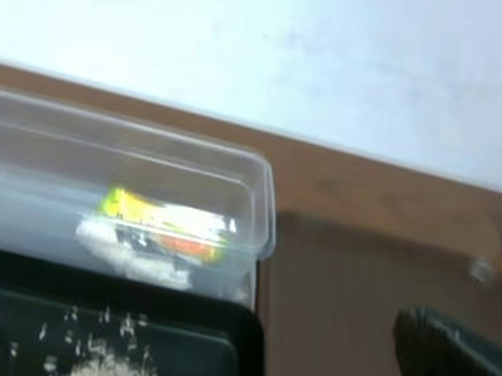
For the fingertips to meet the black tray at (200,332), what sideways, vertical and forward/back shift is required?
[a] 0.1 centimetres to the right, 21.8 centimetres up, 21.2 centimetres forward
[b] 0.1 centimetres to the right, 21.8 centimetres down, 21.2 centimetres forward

[b]

